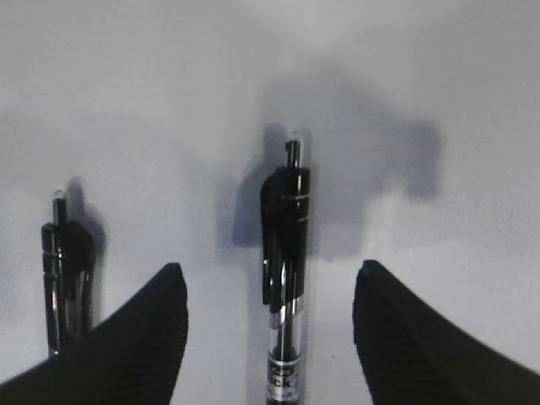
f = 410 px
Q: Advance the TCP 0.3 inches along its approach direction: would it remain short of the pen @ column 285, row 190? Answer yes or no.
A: yes
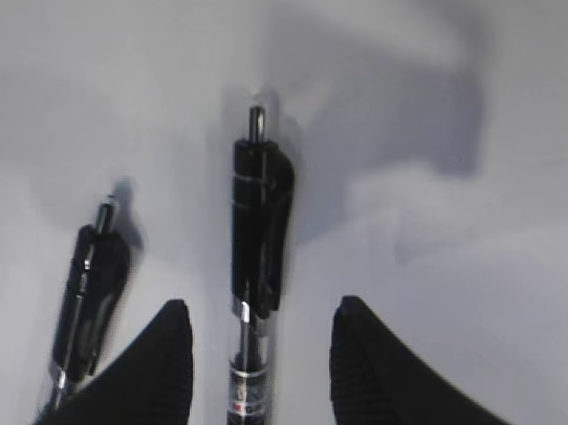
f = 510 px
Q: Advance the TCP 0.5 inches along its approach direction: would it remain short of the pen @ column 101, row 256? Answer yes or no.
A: yes
